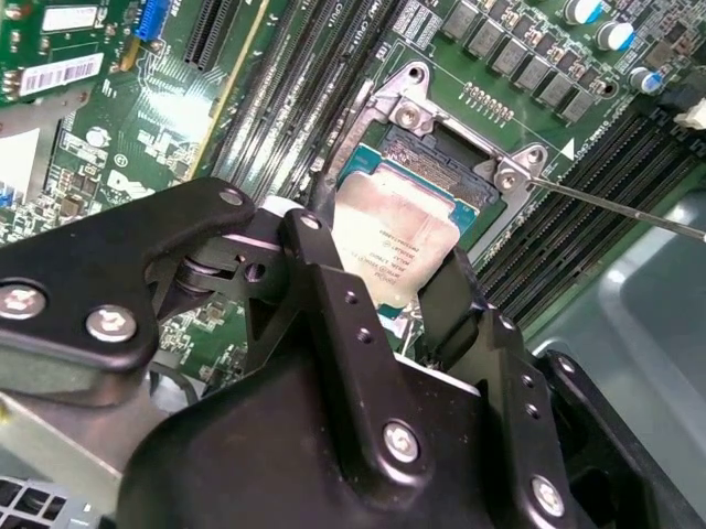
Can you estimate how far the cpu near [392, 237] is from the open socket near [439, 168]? 4.1 centimetres
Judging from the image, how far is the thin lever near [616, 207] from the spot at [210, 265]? 11.7 centimetres
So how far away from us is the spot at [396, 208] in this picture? 14.3 centimetres
